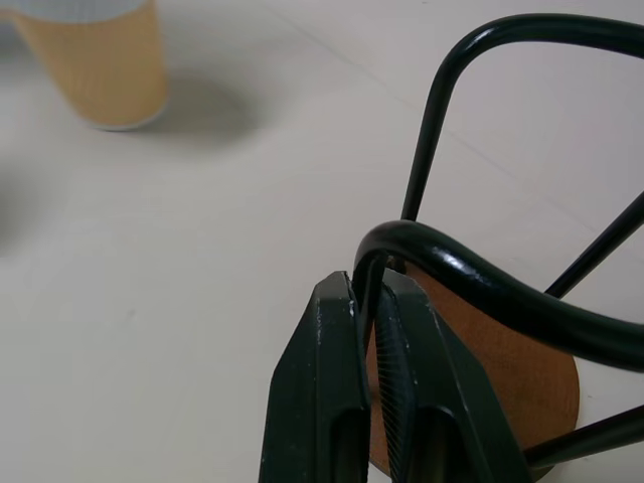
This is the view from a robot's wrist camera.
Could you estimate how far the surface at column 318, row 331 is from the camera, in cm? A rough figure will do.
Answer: Looks like 7 centimeters.
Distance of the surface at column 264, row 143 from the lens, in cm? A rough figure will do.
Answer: Maybe 24 centimeters.
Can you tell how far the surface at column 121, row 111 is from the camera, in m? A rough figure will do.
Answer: Around 0.22 meters.
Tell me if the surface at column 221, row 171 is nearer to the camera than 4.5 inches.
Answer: no
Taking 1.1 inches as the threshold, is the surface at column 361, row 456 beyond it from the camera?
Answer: yes
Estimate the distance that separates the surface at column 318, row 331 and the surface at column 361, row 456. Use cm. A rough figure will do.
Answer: Straight line: 2 centimeters.
